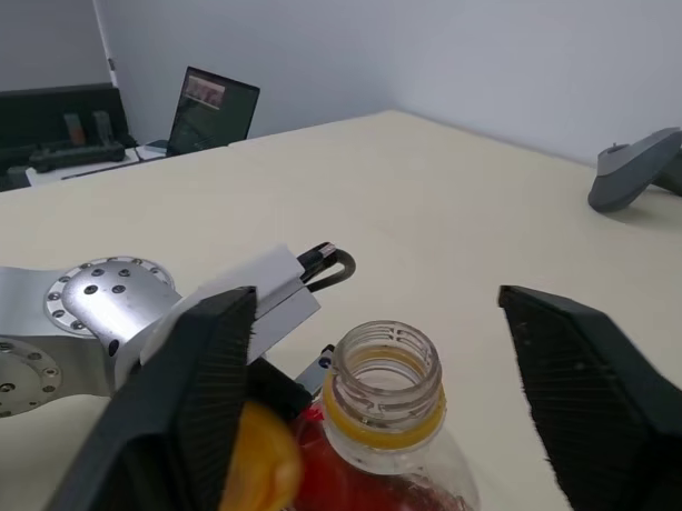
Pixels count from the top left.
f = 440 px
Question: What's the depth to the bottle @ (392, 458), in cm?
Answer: Maybe 12.1 cm.

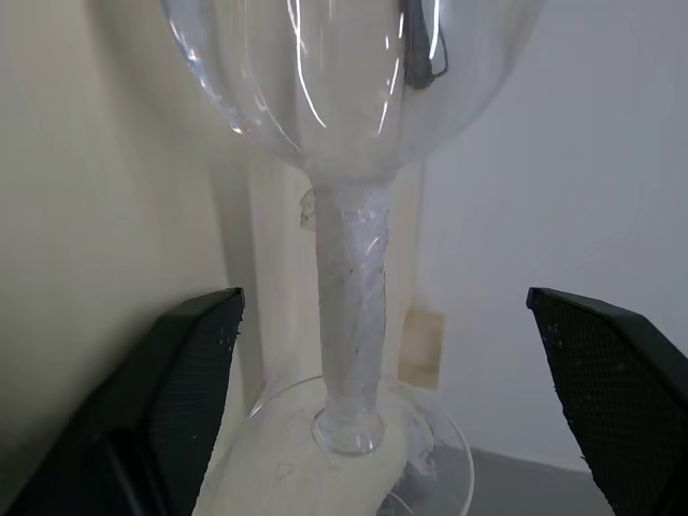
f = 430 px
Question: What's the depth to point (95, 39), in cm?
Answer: Maybe 7.2 cm.

